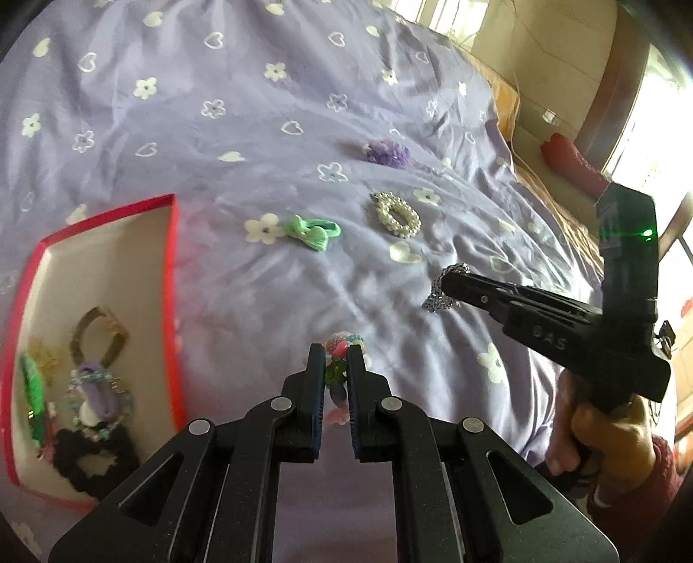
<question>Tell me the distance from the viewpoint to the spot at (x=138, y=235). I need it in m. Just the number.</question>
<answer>0.228</answer>
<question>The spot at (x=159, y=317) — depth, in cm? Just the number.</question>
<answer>18.3</answer>
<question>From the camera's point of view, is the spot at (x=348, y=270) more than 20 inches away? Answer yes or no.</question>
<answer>no</answer>
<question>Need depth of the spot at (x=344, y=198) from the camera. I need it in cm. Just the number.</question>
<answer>31.6</answer>
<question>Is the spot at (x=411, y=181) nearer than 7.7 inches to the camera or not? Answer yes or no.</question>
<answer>no</answer>
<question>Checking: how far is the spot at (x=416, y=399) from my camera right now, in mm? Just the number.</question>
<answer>174</answer>
